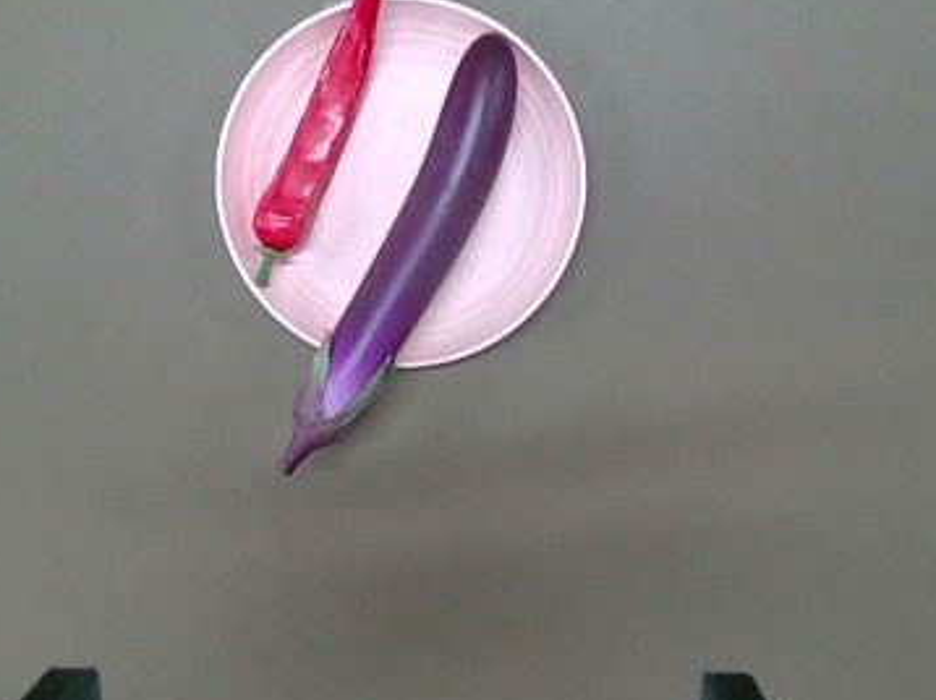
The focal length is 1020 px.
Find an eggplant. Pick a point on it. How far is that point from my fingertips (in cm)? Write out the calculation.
Where the fingertips would meet: pixel (404, 694), depth ≈ 16.4 cm
Eggplant: pixel (451, 189), depth ≈ 51.9 cm
Ahead = object depth − fingertip depth = 51.9 − 16.4 = 35.5 cm
Right of the fingertips ≈ 0.1 cm
Down from the fingertips ≈ -12.5 cm
Total distance = √(ahead² + right² + down²) = √(35.5² + 0.1² + (-12.5)²) = 37.6 cm
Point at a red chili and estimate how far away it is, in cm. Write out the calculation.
Location: (299, 181)
Edge pixels: (256, 277), (378, 8)
Size in pixels = √((378 − 256)² + (277 − 8)²) = 295 px
Actual size ≈ 15.7 cm
Distance = focal length × actual size ÷ size in pixels = 1020 × 15.7 ÷ 295 = 54.3 cm
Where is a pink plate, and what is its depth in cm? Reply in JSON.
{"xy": [521, 246], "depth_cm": 55.8}
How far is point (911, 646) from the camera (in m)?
0.583
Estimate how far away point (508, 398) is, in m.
0.575
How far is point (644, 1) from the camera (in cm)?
55.1
